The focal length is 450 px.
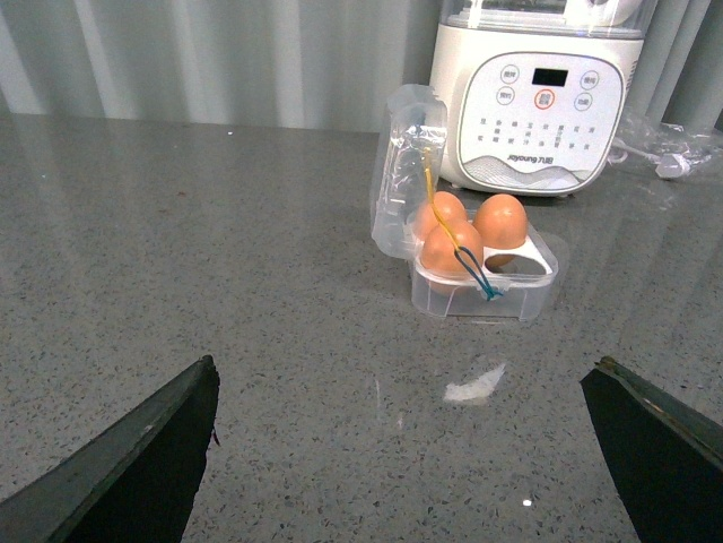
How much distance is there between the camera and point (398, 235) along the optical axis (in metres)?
0.307

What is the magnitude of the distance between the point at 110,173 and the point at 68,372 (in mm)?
343

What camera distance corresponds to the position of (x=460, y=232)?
0.302 m

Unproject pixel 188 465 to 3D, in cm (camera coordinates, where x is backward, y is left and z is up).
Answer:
(-8.6, 3.3, -3.6)

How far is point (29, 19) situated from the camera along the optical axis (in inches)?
26.12

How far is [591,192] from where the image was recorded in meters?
0.547

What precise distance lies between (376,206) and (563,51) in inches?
10.37

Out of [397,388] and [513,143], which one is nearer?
[397,388]

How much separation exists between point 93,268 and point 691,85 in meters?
0.822

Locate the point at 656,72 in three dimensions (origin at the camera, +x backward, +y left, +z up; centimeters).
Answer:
(-64.3, -42.6, 29.5)

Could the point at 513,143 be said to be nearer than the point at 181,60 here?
Yes

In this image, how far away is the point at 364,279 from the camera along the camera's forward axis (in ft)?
1.162

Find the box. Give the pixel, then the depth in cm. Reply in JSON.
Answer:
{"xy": [486, 301], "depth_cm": 31.0}

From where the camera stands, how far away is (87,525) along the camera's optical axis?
0.195ft

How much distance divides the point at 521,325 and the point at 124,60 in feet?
2.324

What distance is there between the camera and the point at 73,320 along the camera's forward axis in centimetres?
29.8

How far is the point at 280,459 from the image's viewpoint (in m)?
0.217

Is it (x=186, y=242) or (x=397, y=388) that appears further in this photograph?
(x=186, y=242)
